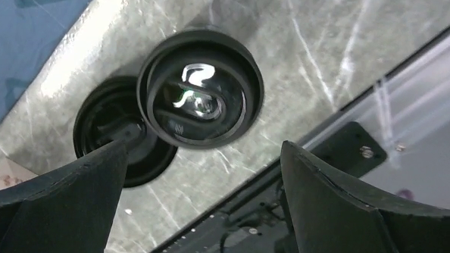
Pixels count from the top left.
Q1. Project the centers of the lid near (117, 130) and the coffee near (201, 94) onto the image's horizontal axis. Which end of the resulting interval, left or right, comes from the coffee near (201, 94)?
a. right
b. left
A1. a

Q2. Listing the coffee near (201, 94) and the lid near (117, 130) by position from left to right, someone accidentally reversed the order. Which ended up last, the lid near (117, 130) or the coffee near (201, 94)?
a. the lid
b. the coffee
A2. a

